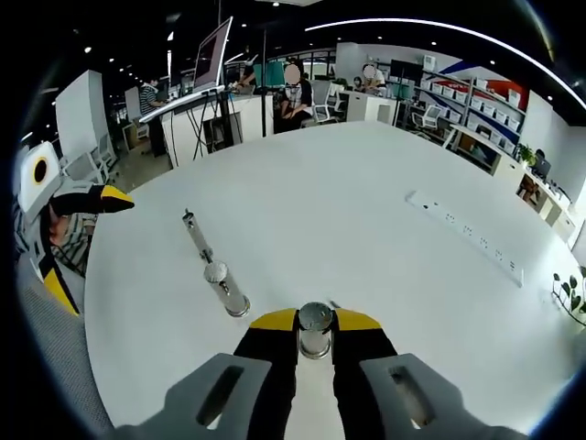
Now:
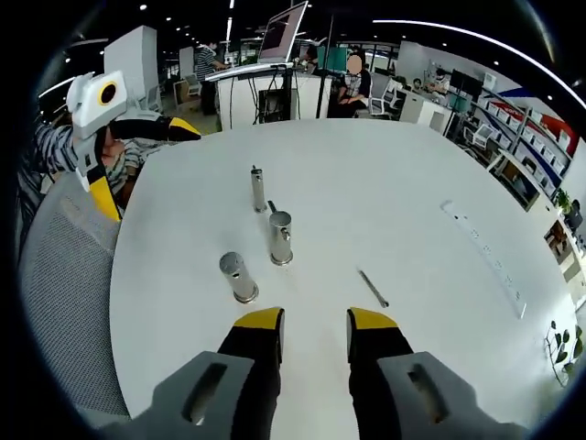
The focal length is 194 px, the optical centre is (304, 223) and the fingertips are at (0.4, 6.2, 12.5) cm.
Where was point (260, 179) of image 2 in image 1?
[193, 224]
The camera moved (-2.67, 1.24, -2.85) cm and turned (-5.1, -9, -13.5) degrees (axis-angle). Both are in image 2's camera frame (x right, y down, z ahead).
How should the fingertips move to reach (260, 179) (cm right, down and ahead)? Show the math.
In image 1: (193, 224)
Lens distortion: too large to triangulate
Depth ≈ 22.0 cm
Right of the camera ≈ -5.2 cm
Down from the camera ≈ -5.3 cm
From the fingertips = (right, down, depth) − fingertips = (-5.2, -5.3, 22.0) − (0.4, 6.2, 12.5) = (-5.6, -11.5, 9.5) cm
Would closing now pinch that exact spot? no
